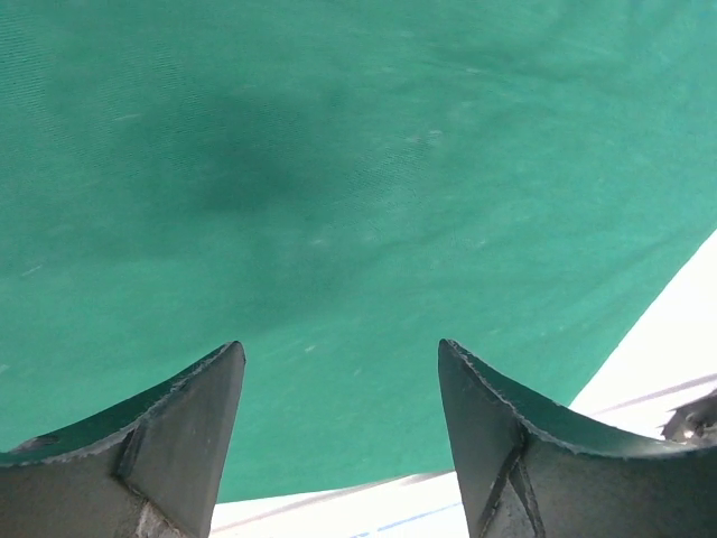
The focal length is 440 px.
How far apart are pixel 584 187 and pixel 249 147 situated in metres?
0.160

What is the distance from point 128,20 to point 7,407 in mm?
178

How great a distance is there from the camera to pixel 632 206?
0.232m

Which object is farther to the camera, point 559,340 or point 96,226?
point 559,340

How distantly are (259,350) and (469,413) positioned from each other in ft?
0.445

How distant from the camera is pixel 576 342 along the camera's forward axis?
0.302 m

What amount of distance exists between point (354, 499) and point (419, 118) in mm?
316

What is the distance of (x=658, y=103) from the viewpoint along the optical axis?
0.194 metres

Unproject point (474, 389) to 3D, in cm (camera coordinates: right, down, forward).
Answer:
(2.6, 2.8, 10.4)

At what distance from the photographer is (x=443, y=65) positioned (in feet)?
0.512

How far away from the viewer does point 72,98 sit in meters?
0.130

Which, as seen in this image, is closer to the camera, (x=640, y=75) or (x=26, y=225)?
(x=26, y=225)

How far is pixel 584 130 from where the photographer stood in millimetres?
192

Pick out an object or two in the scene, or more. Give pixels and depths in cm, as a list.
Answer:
- dark green cloth (337,168): 16.9 cm

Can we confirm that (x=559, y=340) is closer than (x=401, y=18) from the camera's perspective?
No

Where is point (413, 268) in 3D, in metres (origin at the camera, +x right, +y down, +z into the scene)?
(0.023, -0.002, 0.214)

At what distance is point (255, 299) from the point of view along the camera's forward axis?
0.649 feet

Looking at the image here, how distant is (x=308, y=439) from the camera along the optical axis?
0.920 ft
